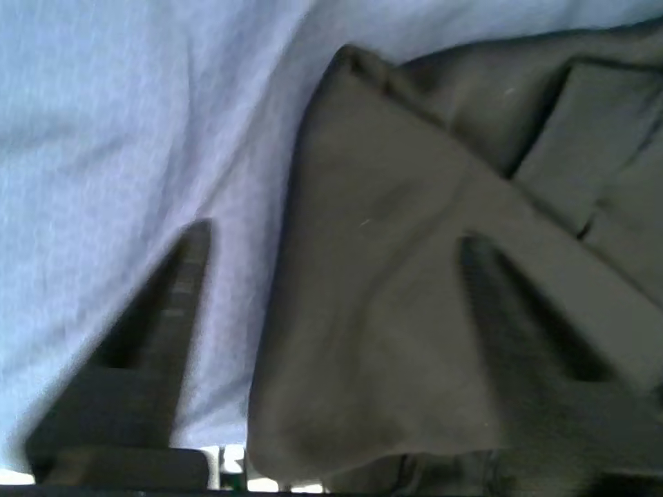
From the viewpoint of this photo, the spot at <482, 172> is 22.6 centimetres away.
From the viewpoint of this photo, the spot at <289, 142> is 20.7 centimetres away.
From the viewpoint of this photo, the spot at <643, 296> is 30.0 centimetres away.
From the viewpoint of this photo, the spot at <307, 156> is 19.5 centimetres away.
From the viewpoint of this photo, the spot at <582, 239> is 26.2 centimetres away.
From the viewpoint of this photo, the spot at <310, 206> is 20.3 centimetres away.
